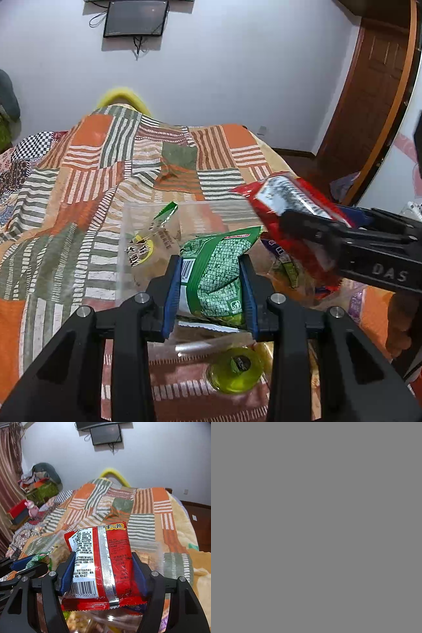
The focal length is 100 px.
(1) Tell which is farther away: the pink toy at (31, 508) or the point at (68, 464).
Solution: The point at (68, 464)
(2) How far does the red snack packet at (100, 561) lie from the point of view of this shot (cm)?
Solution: 9.6 cm
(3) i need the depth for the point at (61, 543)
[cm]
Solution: 21.6 cm
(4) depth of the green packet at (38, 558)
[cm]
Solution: 12.1 cm
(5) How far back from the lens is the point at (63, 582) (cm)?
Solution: 6.5 cm
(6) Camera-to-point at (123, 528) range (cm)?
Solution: 12.9 cm
